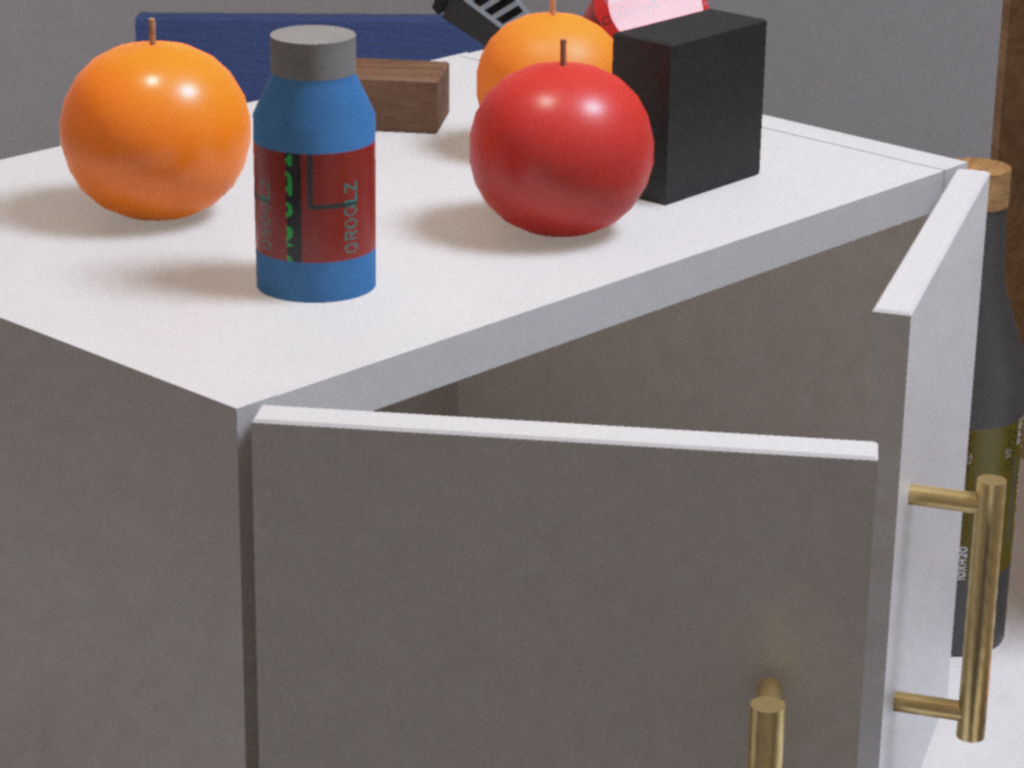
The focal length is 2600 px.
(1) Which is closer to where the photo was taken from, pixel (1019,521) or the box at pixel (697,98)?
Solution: The box at pixel (697,98)
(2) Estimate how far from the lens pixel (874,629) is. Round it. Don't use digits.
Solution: Ninety-seven centimetres
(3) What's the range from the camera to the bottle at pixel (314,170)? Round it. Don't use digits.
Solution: Ninety-one centimetres
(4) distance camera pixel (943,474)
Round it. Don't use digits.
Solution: One hundred seven centimetres
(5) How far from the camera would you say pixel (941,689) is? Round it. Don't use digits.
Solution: One hundred sixteen centimetres
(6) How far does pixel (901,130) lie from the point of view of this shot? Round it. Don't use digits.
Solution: Five hundred one centimetres
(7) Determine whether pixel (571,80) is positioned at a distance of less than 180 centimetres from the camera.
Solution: Yes
